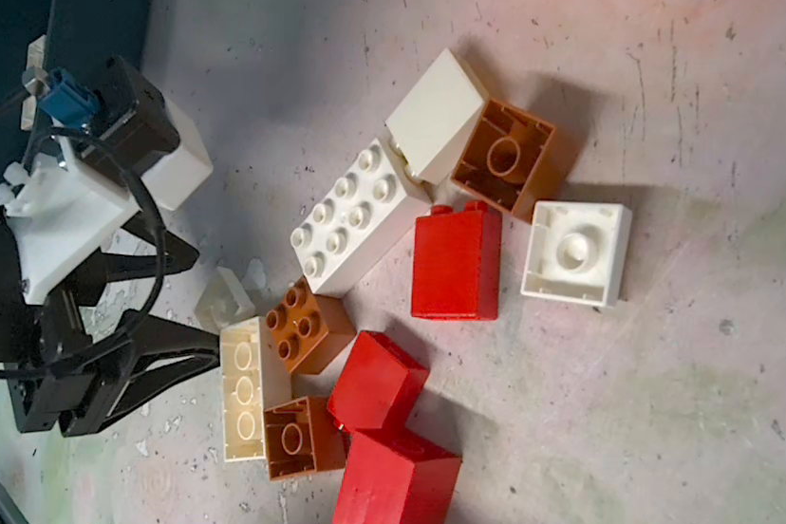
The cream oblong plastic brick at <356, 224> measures 38 mm across.
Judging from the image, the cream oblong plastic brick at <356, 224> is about 67 mm long.
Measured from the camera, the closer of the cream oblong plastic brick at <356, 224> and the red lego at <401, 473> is the red lego.
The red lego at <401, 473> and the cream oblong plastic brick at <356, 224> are 105 mm apart.
